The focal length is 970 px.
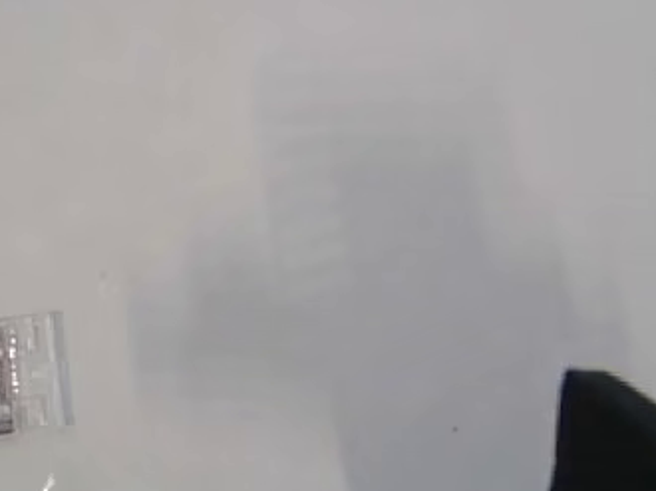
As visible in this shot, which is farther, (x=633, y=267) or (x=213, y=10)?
(x=633, y=267)

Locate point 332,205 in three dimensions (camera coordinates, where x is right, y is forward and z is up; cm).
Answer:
(0.2, 33.2, 1.4)

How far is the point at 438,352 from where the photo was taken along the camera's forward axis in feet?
1.110

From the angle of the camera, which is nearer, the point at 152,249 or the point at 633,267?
the point at 152,249

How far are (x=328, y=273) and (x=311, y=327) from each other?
1.9 centimetres

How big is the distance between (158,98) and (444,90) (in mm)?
99

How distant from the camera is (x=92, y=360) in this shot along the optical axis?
31.6cm

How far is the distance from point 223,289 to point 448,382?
3.31 inches

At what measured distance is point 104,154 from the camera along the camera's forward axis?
1.041 feet

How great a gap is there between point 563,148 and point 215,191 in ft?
0.405

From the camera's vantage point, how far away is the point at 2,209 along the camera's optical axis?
1.019 ft

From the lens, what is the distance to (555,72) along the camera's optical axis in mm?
348

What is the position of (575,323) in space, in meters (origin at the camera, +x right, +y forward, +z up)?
(0.086, 0.348, -0.027)

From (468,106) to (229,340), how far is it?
116mm

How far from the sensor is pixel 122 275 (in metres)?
0.318

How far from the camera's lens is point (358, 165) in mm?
334

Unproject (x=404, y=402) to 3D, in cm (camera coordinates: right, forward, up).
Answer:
(2.6, 33.6, -5.4)

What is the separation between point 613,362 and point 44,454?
0.197 m

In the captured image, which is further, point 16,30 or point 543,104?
point 543,104

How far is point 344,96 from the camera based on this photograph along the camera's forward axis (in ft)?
1.094

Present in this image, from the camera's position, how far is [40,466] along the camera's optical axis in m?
0.312
